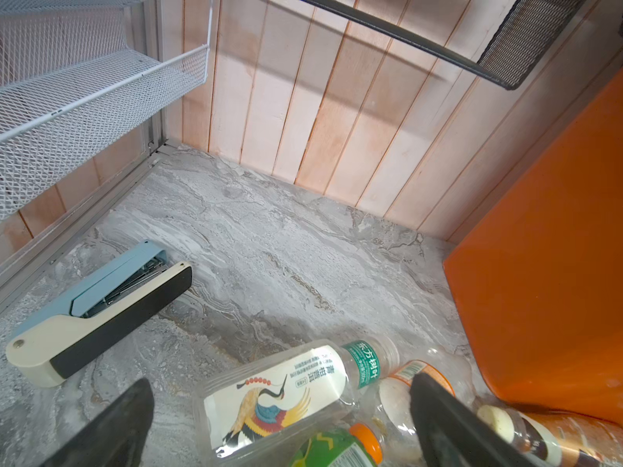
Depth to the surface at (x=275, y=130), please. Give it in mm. About 489 mm.
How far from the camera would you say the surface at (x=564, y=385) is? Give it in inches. About 11.8 in.
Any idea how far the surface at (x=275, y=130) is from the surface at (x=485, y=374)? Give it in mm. About 471 mm.
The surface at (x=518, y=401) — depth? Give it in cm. About 33.6 cm.
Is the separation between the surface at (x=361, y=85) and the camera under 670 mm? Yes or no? Yes.
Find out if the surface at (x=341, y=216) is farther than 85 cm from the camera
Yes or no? No.
